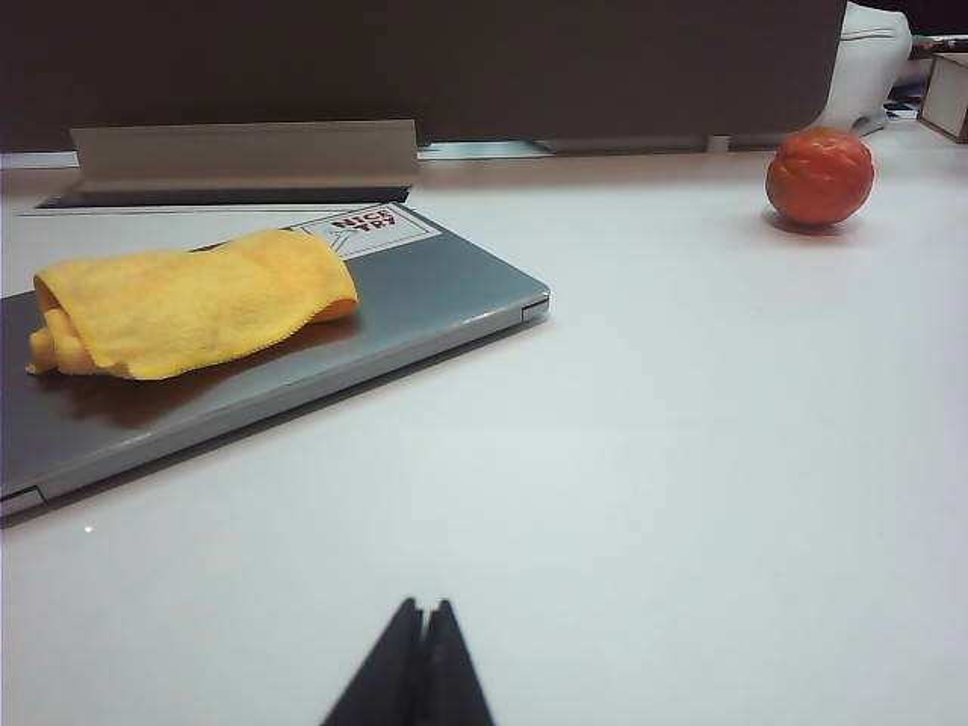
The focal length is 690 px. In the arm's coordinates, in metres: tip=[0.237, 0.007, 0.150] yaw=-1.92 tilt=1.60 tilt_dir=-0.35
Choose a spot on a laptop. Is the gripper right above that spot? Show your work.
Laptop: pixel (410, 295)
Where the gripper would land: below the image
Error right in the image ≈ -0.055 m
Error up in the image ≈ 0.339 m
Image right, in the arm's axes = (cos(yaw), sin(yaw)) = (cos(-1.92), sin(-1.92)) = (-0.342, -0.940)
Image up, in the arm's axes = (-sin(yaw), cos(yaw)) = (0.940, -0.342)
Move = error right × image right + error up × image up = -0.055 × (-0.342, -0.940) + 0.339 × (0.940, -0.342) = (0.337, -0.064) m
Target = tip + move = (0.237, 0.007) + (0.337, -0.064) = (0.574, -0.057) m
Length of the move = √(0.337² + (-0.064)²) = 0.343 m
Lined up (within 0.02 m)? 0.343 ≥ 0.02, so no
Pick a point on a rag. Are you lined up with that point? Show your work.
Rag: pixel (189, 303)
Where the gripper would land: below the image
Error right in the image ≈ -0.162 m
Error up in the image ≈ 0.269 m
Image right, in the arm's axes = (cos(yaw), sin(yaw)) = (cos(-1.92), sin(-1.92)) = (-0.342, -0.940)
Image up, in the arm's axes = (-sin(yaw), cos(yaw)) = (0.940, -0.342)
Move = error right × image right + error up × image up = -0.162 × (-0.342, -0.940) + 0.269 × (0.940, -0.342) = (0.308, 0.060) m
Target = tip + move = (0.237, 0.007) + (0.308, 0.060) = (0.545, 0.067) m
Length of the move = √(0.308² + 0.060²) = 0.314 m
Lined up (within 0.02 m)? 0.314 ≥ 0.02, so no
